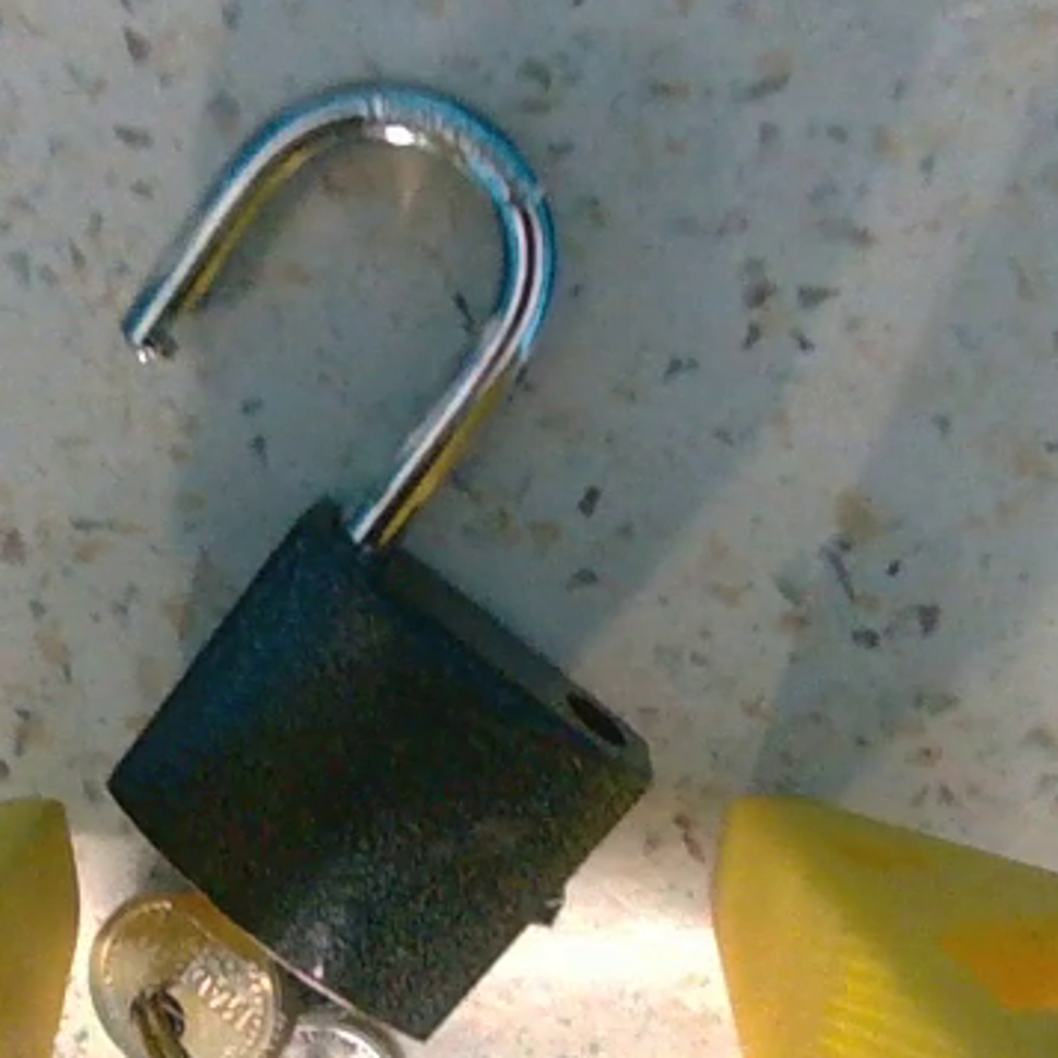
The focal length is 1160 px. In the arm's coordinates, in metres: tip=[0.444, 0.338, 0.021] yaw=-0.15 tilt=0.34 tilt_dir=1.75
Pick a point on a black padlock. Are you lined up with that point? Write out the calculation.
Black padlock: pixel (374, 804)
Where the gripper would land: (394, 857)
Gap right in the image ≈ 0.000 m
Gap up in the image ≈ 0.008 m
Image right, in the arm's axes = (cos(yaw), sin(yaw)) = (cos(-0.15), sin(-0.15)) = (0.989, -0.149)
Image up, in the arm's axes = (-sin(yaw), cos(yaw)) = (0.149, 0.989)
Move = gap right × image right + gap up × image up = 0.000 × (0.989, -0.149) + 0.008 × (0.149, 0.989) = (0.001, 0.008) m
Target = tip + move = (0.444, 0.338) + (0.001, 0.008) = (0.445, 0.346) m
Distance to move = √(0.001² + 0.008²) = 0.008 m
Lined up (within 0.02 m)? 0.008 < 0.02, so yes
